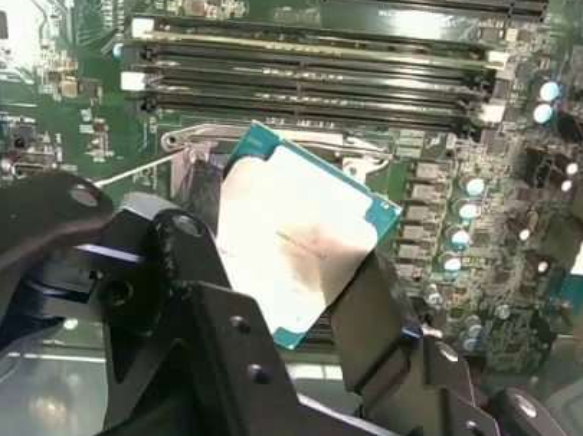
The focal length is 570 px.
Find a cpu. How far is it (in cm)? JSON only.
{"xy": [301, 243], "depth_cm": 14.7}
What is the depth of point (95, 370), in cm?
30.3
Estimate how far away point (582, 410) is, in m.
0.253
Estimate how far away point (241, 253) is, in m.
0.148
